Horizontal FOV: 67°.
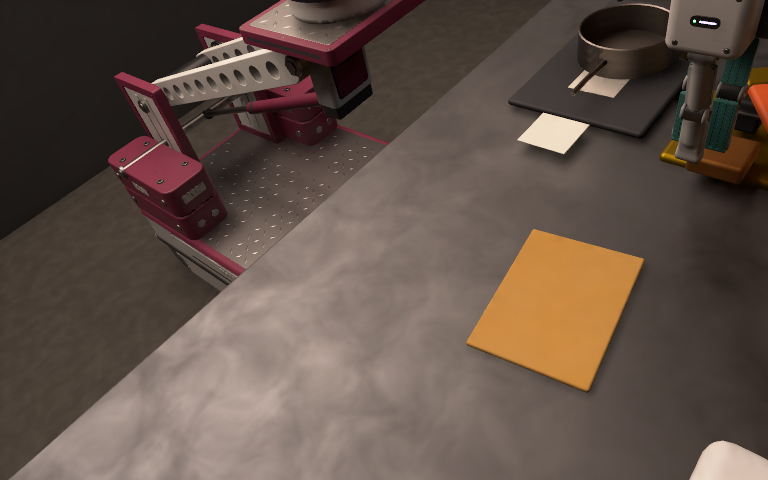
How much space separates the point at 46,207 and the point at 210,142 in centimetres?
61.4

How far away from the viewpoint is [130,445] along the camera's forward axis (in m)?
0.47

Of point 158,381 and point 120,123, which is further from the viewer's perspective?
point 120,123

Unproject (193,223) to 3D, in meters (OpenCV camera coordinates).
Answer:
(-0.451, -0.039, 1.384)

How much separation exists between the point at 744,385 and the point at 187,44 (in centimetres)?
227.4

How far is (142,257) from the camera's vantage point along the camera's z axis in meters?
1.79

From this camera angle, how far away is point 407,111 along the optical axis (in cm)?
206.0

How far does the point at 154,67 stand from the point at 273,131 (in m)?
0.88

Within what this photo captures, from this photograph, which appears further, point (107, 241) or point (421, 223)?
point (107, 241)

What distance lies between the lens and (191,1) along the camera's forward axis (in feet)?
7.24

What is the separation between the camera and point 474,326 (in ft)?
1.60

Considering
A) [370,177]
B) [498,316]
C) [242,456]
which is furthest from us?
[370,177]

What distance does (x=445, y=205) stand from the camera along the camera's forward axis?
596 mm

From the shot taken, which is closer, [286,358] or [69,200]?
[286,358]

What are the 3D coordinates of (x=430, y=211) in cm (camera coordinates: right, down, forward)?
(4.7, -2.9, 59.4)

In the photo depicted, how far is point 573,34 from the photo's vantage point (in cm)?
77.8

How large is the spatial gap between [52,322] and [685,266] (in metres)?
1.70

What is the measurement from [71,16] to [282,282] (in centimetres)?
181.2

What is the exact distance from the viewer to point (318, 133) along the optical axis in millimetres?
1588

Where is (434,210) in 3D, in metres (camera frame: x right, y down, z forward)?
(0.051, -0.030, 0.594)

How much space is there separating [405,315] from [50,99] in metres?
1.92

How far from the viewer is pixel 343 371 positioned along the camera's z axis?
1.579ft

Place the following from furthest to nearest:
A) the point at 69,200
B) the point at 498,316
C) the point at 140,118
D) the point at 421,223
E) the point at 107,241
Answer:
the point at 69,200
the point at 107,241
the point at 140,118
the point at 421,223
the point at 498,316
